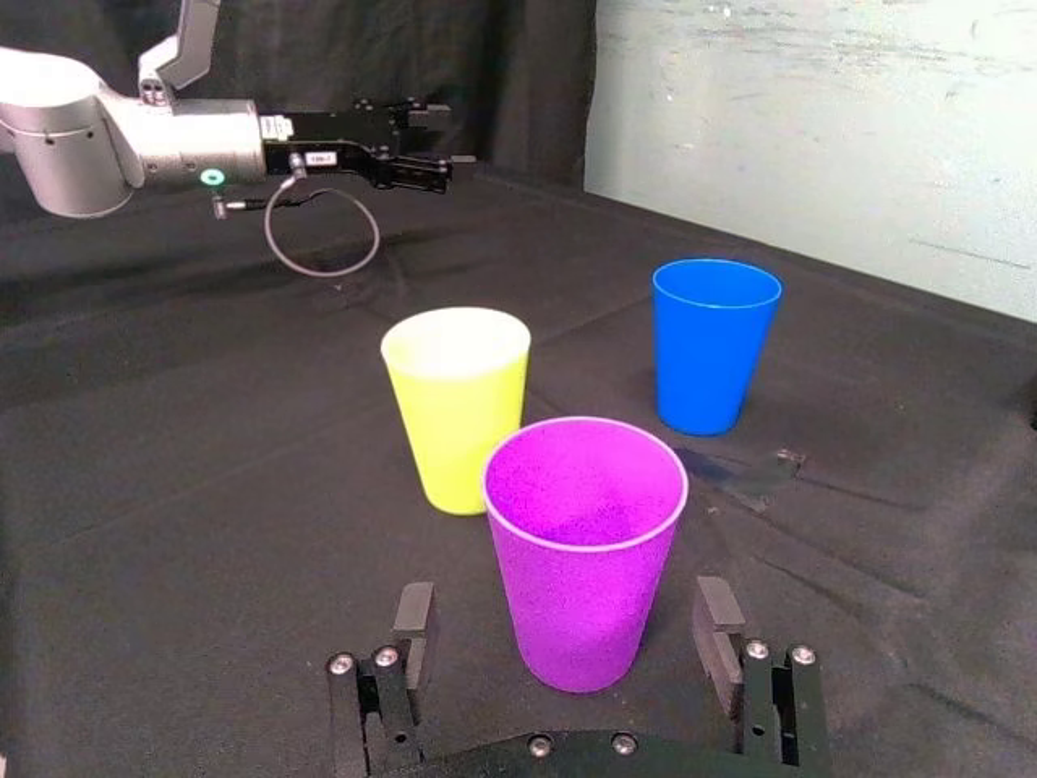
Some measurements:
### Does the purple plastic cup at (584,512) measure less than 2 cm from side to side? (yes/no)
No.

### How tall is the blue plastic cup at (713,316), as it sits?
I'd say 8.1 cm.

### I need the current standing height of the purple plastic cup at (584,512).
Its top is 8.4 cm up.

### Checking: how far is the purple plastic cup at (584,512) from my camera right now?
24.1 cm.

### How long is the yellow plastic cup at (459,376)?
I'd say 9.5 cm.

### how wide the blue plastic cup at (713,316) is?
It measures about 5.2 cm.

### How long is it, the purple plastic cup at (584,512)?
Around 9.2 cm, longest side.

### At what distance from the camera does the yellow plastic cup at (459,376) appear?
24.6 cm, roughly.

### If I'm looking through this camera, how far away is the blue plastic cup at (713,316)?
Looks like 30.1 cm.

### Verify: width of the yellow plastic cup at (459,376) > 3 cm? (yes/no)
Yes.

